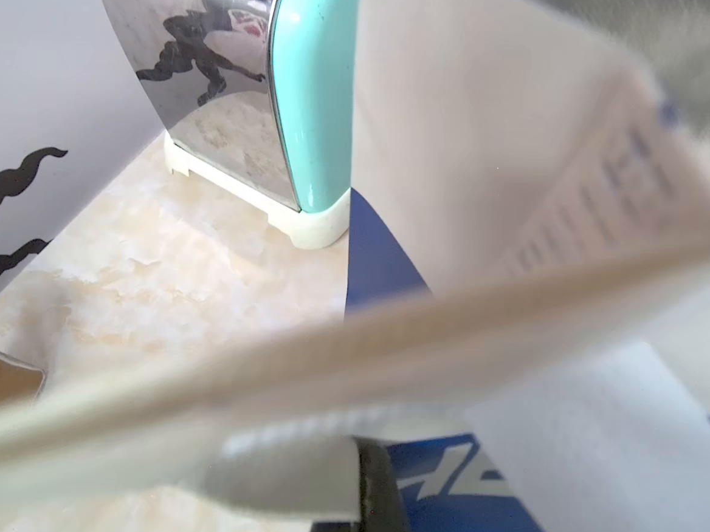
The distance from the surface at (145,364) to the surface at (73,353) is 5.6 cm.
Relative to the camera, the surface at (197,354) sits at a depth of 28.9 cm.
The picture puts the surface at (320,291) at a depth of 30.4 cm.
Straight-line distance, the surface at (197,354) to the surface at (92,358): 7.6 cm.
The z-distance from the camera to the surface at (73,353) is 29.4 cm.
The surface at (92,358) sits 29.2 cm from the camera.
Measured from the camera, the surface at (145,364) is 28.8 cm away.
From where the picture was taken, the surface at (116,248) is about 33.0 cm away.
